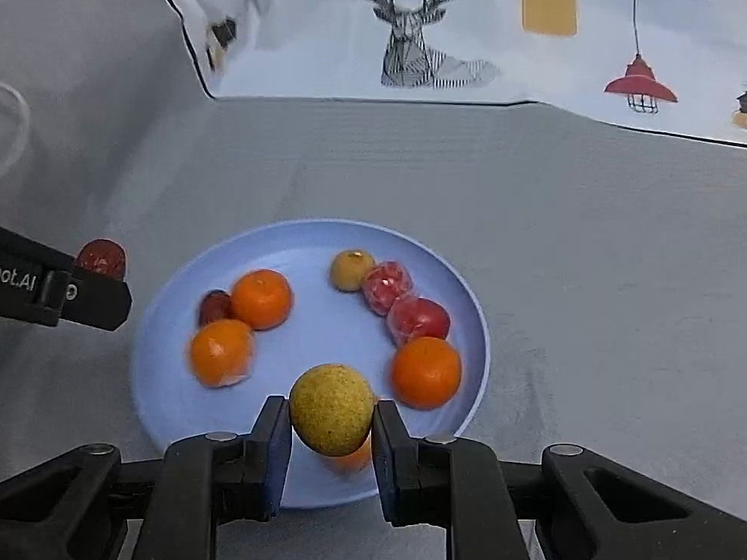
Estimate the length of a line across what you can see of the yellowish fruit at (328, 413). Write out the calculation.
Physical size ≈ 2.1 cm
Endpoints: (321, 453), (339, 364)
Size in the image = √((339 - 321)² + (453 - 364)²) = 91 px
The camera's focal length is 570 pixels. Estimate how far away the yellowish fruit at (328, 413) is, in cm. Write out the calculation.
Distance = focal length × physical size / size in the image = 570 × 2.1 / 91 = 13.2 cm
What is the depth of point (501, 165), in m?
0.43
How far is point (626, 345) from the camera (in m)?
0.31
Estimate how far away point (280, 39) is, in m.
0.59
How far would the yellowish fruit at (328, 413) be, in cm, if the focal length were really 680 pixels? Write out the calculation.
Distance = focal length × physical size / size in the image = 680 × 2.1 / 91 = 15.7 cm
